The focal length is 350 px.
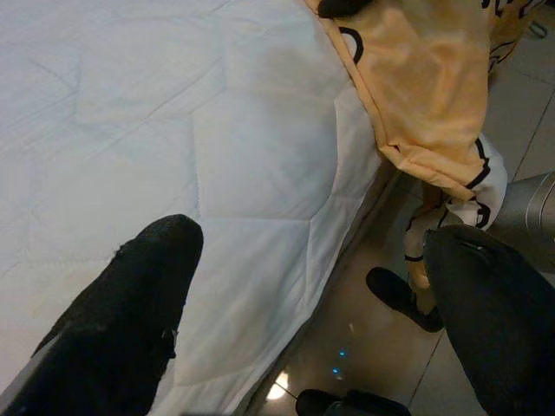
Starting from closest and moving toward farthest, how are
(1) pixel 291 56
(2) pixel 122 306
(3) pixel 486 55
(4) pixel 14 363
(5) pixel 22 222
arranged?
(2) pixel 122 306 < (4) pixel 14 363 < (5) pixel 22 222 < (1) pixel 291 56 < (3) pixel 486 55

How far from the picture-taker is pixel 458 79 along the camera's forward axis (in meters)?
0.335

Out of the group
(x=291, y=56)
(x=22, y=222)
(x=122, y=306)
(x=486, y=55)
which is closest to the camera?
(x=122, y=306)

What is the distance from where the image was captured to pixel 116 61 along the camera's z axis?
0.928 ft

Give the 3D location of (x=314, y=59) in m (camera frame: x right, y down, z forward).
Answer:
(0.028, -0.122, 0.285)

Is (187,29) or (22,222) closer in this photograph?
(22,222)

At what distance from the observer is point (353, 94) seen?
0.963 ft

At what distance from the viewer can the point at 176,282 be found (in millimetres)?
81

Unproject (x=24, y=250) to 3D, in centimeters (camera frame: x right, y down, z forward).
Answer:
(-16.2, 2.6, 22.4)

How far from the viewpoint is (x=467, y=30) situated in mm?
320

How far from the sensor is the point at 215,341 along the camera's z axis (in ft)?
0.752

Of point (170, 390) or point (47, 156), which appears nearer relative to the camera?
point (170, 390)

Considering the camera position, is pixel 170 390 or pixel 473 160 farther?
pixel 473 160

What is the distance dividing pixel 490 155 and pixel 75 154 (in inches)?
14.92

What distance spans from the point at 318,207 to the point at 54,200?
187 mm

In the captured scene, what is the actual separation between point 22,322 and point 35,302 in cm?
1.2

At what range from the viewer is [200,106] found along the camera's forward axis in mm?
264

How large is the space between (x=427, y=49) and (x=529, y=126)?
797mm

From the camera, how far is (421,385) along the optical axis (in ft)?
2.559

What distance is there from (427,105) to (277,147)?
169 mm

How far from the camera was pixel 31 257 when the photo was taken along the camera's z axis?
0.730 ft

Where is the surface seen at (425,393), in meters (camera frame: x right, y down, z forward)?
(0.319, 0.403, 0.773)

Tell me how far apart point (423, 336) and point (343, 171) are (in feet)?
2.155
